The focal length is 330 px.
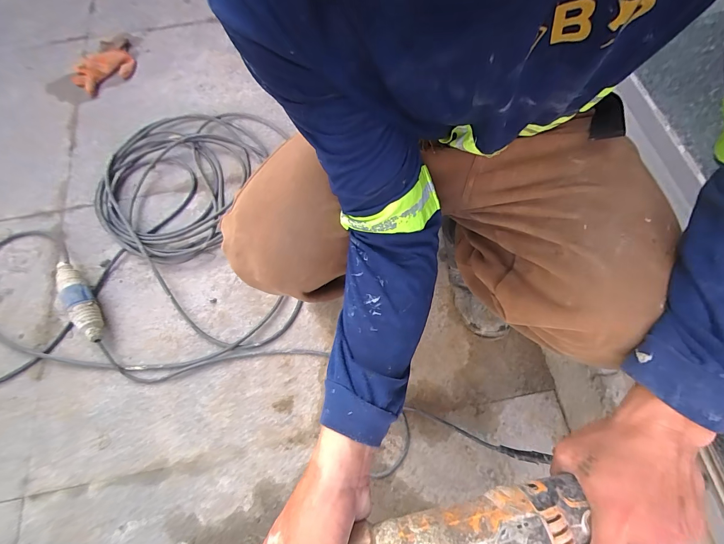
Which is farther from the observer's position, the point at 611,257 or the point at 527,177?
the point at 527,177

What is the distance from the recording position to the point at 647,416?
259mm

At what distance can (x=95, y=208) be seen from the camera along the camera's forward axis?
0.748 meters

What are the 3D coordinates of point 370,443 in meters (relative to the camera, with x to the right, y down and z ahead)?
(0.007, 0.138, 0.263)

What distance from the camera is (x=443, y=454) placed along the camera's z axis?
0.580 metres

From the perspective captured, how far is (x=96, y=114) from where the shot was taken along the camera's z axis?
827mm

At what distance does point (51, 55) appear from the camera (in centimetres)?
88.0

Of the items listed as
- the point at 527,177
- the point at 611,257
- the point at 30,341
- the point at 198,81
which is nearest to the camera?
the point at 611,257

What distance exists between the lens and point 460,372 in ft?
2.050

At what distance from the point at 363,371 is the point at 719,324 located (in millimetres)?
263

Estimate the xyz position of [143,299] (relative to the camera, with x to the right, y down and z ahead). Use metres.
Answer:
(-0.472, 0.058, 0.701)

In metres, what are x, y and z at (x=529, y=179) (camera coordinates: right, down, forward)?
(0.187, -0.104, 0.364)

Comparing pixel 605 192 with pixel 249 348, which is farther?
pixel 249 348

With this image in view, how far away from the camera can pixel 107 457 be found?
1.951 ft

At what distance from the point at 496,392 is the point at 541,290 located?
14.54 inches

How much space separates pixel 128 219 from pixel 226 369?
411 millimetres

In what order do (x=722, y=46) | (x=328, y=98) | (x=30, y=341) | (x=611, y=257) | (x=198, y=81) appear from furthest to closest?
(x=198, y=81), (x=30, y=341), (x=722, y=46), (x=611, y=257), (x=328, y=98)

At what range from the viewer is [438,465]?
57.5 cm

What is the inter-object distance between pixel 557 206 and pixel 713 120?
0.346 m

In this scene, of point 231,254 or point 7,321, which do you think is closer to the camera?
point 231,254

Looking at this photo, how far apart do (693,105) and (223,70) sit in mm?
1007

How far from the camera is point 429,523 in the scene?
25.2cm

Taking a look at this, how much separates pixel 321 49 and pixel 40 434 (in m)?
0.840
